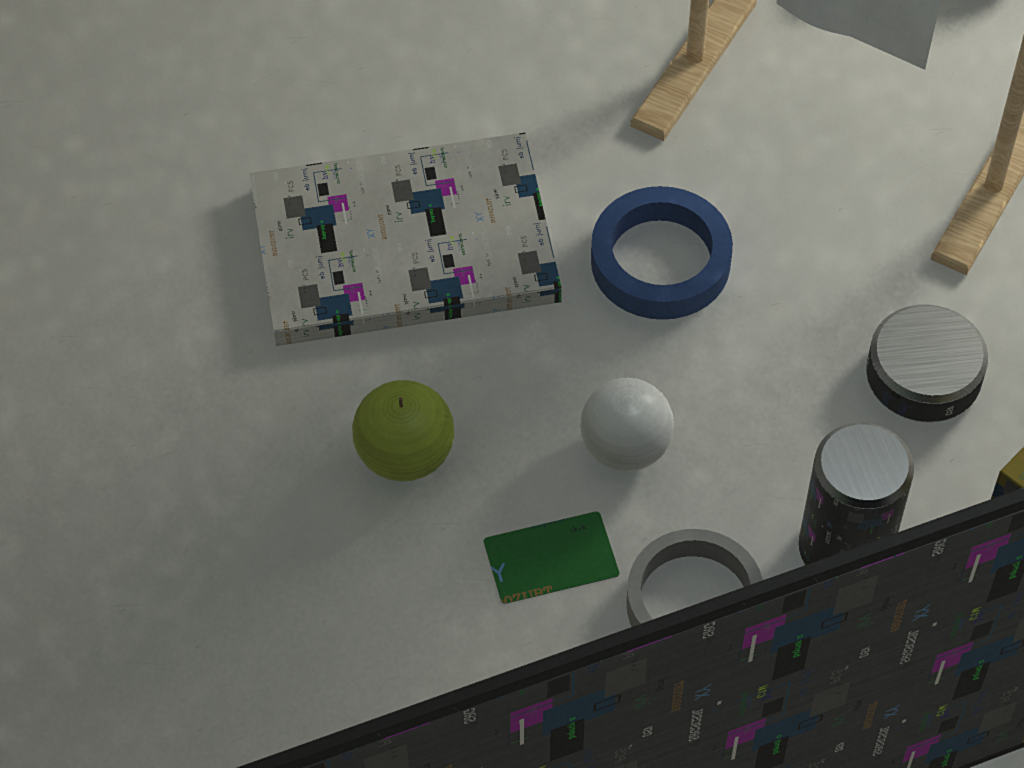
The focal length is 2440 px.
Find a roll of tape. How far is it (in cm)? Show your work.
Position in the image: (669, 210)
Opposite edges: (591, 245), (731, 259)
Apparent span = √((731 − 591)² + (259 − 245)²) = 141 px
True span ≈ 10.5 cm
Distance = focal length × true span ÷ apparent span = 2440 × 10.5 ÷ 141 = 181.7 cm
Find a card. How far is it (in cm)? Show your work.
Position in the image: (551, 557)
Opposite edges: (492, 571), (609, 543)
Apparent span = √((609 − 492)² + (571 − 543)²) = 120 px
True span ≈ 8.5 cm
Distance = focal length × true span ÷ apparent span = 2440 × 8.5 ÷ 120 = 172.8 cm
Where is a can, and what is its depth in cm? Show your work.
Position in the image: (926, 363)
Opposite edges: (870, 347), (983, 379)
Apparent span = √((983 − 870)² + (379 − 347)²) = 117 px
True span ≈ 8.3 cm
Distance = focal length × true span ÷ apparent span = 2440 × 8.3 ÷ 117 = 173.1 cm
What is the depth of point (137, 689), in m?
1.669
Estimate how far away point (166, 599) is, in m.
1.706
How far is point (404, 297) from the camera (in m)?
1.814
